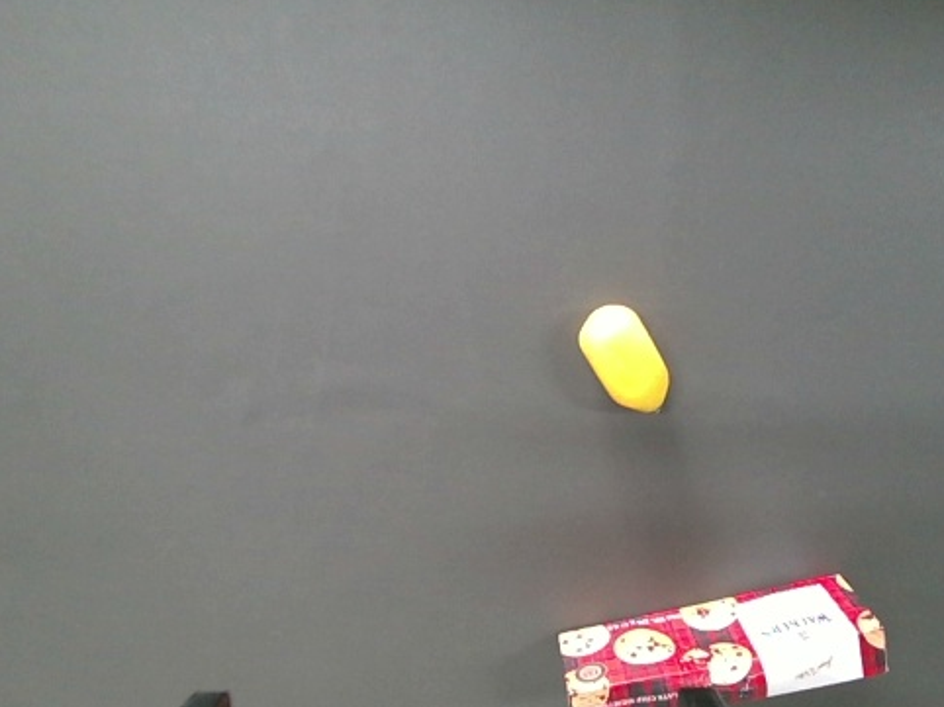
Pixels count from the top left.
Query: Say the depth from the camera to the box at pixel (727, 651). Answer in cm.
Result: Its depth is about 56.8 centimetres.
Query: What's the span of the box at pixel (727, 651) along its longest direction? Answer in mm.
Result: I'd put the box at pixel (727, 651) at 240 millimetres.
